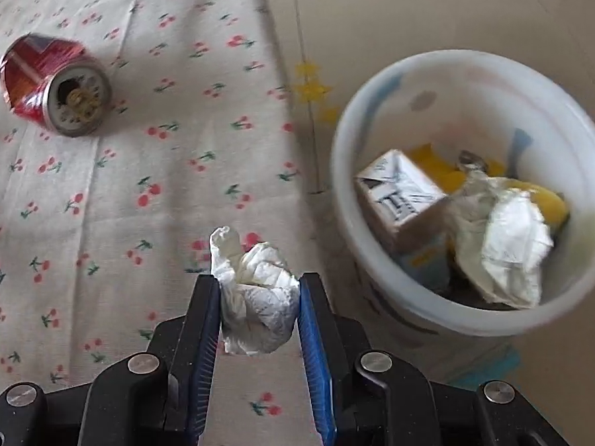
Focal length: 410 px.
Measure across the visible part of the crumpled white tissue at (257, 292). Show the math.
Actual size ≈ 3.3 cm
Endpoints: (250, 248), (267, 353)
Size in the image = √((267 − 250)² + (353 − 248)²) = 106 px
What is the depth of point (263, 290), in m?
0.115
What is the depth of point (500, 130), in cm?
28.2
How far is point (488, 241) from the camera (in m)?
0.189
